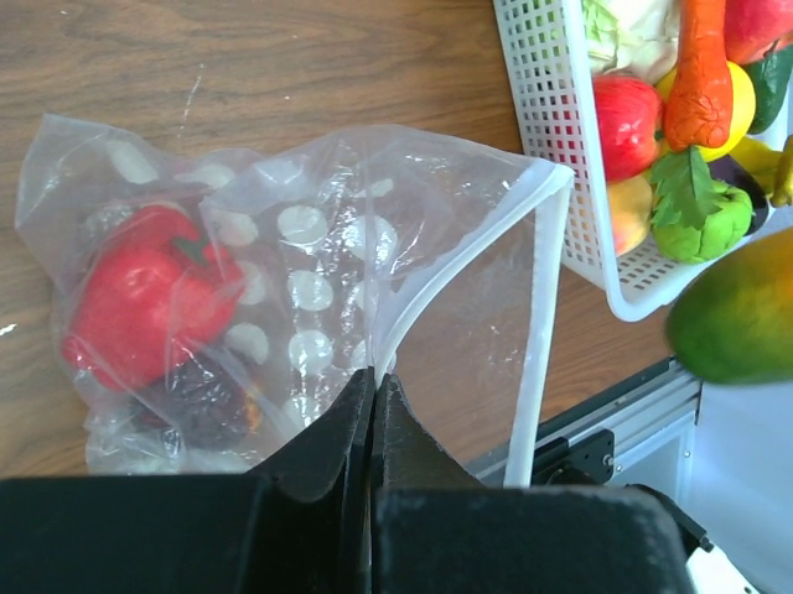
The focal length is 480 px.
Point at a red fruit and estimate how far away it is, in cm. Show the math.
Pixel: (628, 105)
Endpoints: (624, 77), (638, 173)
Span in the image = √((638 - 624)² + (173 - 77)²) = 97 px
Real span ≈ 6.7 cm
Depth = focal length × real span / span in the image = 480 × 6.7 / 97 = 33.2 cm
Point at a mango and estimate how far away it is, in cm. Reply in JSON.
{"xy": [731, 321], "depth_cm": 19.8}
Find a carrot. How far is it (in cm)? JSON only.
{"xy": [698, 116], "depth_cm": 31.5}
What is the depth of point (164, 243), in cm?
26.3
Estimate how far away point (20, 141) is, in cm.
24.3
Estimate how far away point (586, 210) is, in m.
0.35
